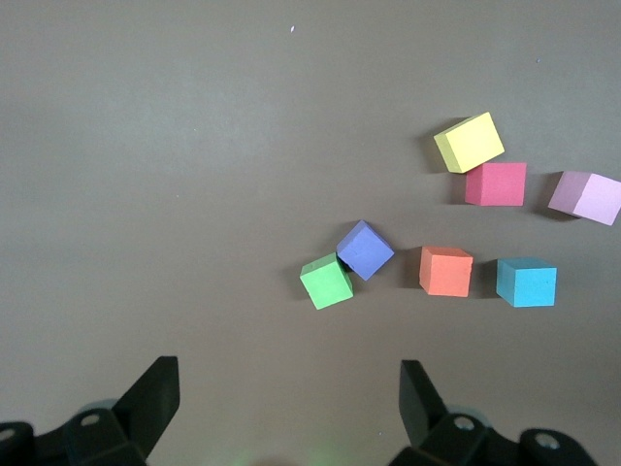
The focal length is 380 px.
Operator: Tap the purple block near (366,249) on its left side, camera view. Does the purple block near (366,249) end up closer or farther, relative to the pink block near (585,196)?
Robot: Closer
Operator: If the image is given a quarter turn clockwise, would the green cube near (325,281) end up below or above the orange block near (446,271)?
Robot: Above
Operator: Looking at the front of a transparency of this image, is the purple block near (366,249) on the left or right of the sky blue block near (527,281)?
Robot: Left
